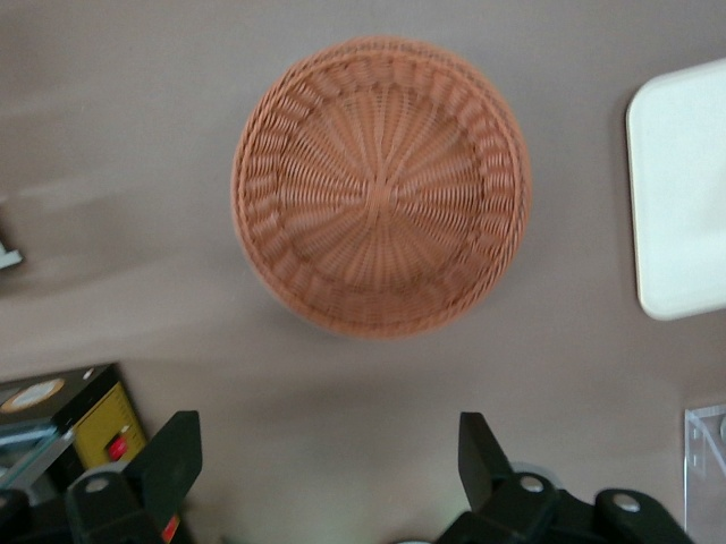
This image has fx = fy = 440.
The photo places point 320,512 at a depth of 24.5 inches.
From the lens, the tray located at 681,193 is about 18.8 inches away.
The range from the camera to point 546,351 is 21.3 inches.
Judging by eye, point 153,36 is 17.3 inches from the camera.
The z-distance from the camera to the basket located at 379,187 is 18.5 inches.
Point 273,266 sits 18.4 inches from the camera.
